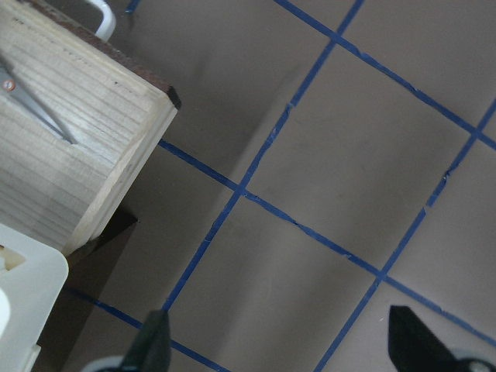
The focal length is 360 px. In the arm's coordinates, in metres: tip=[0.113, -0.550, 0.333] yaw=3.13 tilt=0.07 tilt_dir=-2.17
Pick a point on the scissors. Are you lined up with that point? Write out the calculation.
Scissors: pixel (11, 87)
Going straight down, the gripper lands at: (249, 215)
Gap right in the picture ≈ -0.239 m
Gap up in the picture ≈ 0.152 m
Picture right, in the arm's axes = (cos(yaw), sin(yaw)) = (cos(3.13), sin(3.13)) = (-1.000, 0.012)
Picture up, in the arm's axes = (-sin(yaw), cos(yaw)) = (-0.012, -1.000)
Move = gap right · picture right + gap up · picture up = -0.239 · (-1.000, 0.012) + 0.152 · (-0.012, -1.000) = (0.237, -0.155) m
Goal = tip + move = (0.113, -0.550) + (0.237, -0.155) = (0.350, -0.705) m
Distance to move = √(0.237² + (-0.155)²) = 0.283 m
Lined up (within 0.02 m)? 0.283 ≥ 0.02, so no
